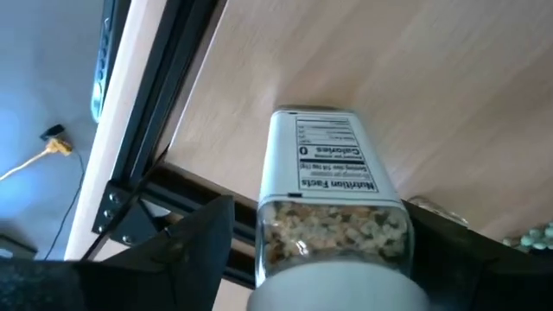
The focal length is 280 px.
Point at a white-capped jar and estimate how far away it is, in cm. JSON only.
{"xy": [333, 217], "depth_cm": 7.4}
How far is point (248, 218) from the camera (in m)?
0.219
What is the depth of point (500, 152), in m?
0.147
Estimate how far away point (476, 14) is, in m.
0.113
